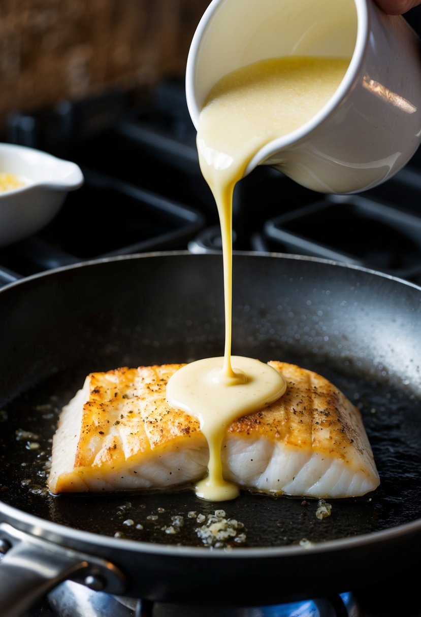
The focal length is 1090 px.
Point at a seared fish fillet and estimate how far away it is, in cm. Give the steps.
Location: (176, 445)
Endpoints: (56, 433), (369, 445)
Apparent size = √((369 − 56)² + (445 − 433)²) = 313 px
Actual size ≈ 14.0 cm
Depth = focal length × actual size ÷ apparent size = 1090 × 14.0 ÷ 313 = 48.8 cm
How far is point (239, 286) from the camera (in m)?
0.61
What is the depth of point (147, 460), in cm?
48.1
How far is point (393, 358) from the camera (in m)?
0.56
